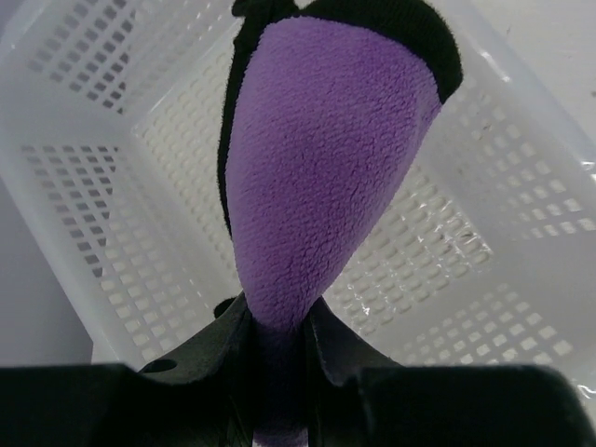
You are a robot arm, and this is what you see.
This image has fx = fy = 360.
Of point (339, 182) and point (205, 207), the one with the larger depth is point (205, 207).
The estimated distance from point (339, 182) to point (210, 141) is 23 cm.
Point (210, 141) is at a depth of 30 cm.
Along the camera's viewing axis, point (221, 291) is 30 cm out.
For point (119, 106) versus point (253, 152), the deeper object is point (119, 106).
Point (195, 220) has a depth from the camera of 31 cm.
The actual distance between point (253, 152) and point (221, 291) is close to 22 cm.
